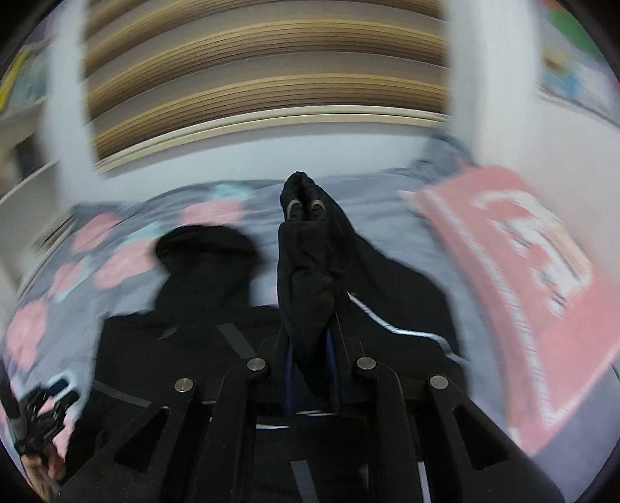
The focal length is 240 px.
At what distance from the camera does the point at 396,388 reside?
60mm

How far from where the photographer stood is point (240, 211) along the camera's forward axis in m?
0.720

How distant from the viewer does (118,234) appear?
69.3 cm

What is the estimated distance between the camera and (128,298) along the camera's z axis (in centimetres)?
46.5

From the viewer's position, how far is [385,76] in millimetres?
581

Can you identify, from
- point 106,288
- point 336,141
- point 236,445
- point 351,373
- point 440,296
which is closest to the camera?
point 236,445

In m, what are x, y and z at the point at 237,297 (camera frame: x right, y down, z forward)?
(-0.136, 0.075, 0.431)

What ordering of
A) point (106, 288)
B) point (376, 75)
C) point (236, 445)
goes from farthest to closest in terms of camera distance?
point (376, 75), point (106, 288), point (236, 445)

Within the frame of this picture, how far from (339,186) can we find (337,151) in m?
0.146

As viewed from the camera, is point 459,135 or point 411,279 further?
point 459,135

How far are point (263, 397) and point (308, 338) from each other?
0.033 metres

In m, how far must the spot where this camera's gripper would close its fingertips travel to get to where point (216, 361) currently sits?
0.294

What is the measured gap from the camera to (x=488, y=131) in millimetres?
525

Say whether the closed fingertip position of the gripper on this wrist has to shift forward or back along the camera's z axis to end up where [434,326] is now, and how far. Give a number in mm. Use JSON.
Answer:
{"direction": "forward", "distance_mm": 248}

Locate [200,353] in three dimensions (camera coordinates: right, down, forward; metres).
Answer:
(-0.186, 0.163, 0.352)

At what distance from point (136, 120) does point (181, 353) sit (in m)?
0.821

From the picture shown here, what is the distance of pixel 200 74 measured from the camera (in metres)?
0.539

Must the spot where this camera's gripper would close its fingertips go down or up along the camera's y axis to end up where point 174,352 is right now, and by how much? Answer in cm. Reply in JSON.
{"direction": "down", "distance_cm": 13.2}

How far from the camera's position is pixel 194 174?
79.1cm

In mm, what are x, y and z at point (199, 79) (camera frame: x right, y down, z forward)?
(-358, -580, 550)

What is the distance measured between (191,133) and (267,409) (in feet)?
2.823

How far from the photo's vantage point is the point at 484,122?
511mm

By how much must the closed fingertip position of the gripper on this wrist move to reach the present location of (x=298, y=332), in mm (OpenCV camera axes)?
(-5, -7, -39)

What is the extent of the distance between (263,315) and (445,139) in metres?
0.792

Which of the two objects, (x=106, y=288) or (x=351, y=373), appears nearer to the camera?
(x=351, y=373)

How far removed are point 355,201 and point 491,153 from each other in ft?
1.700

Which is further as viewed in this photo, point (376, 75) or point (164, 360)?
point (376, 75)
